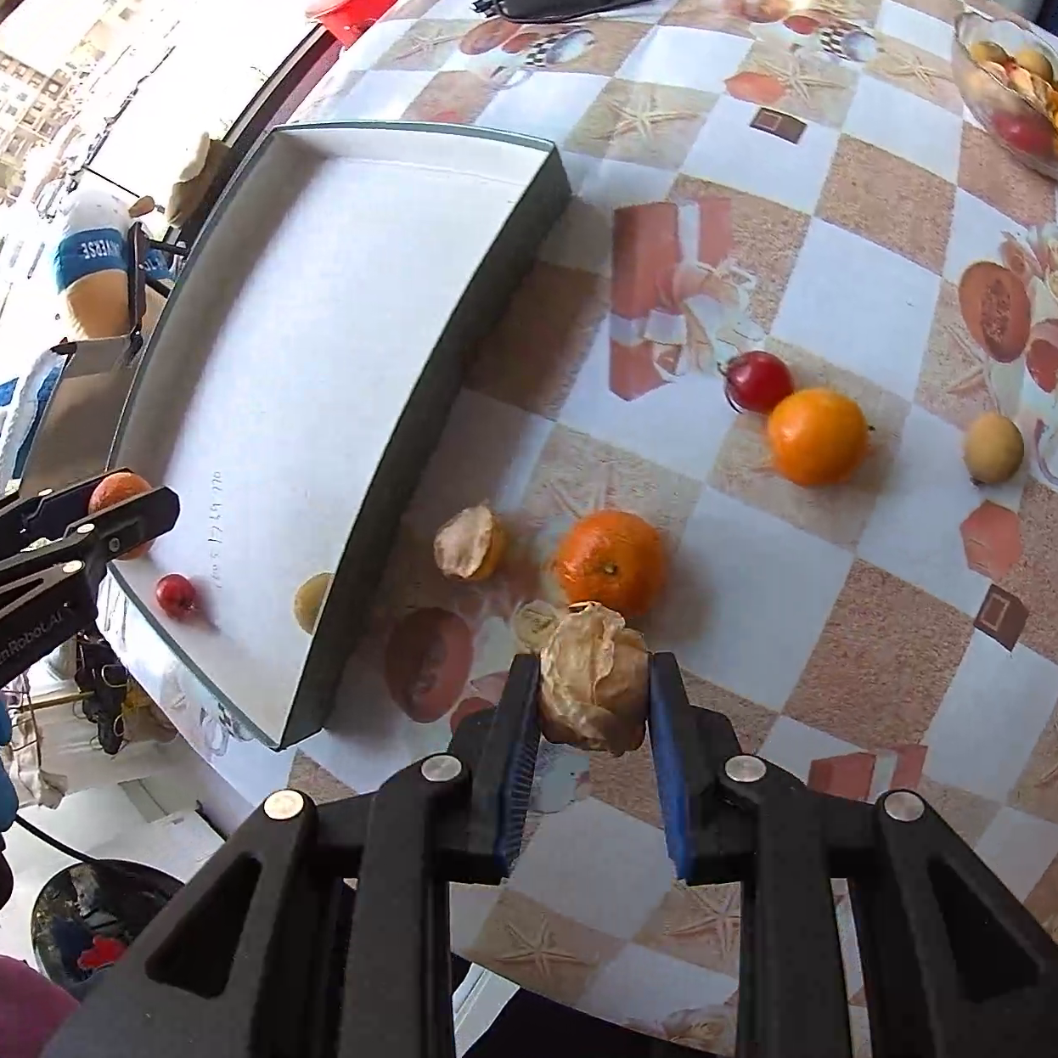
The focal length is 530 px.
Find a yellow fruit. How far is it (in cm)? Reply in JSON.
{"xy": [994, 448], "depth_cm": 14.8}
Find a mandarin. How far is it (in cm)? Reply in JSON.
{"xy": [610, 559], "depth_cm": 16.7}
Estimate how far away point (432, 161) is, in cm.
21.1
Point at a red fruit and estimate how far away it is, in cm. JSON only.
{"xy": [760, 381], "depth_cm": 17.0}
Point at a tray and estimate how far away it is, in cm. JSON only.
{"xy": [436, 354], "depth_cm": 17.8}
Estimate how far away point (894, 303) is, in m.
0.176
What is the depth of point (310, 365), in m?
0.222
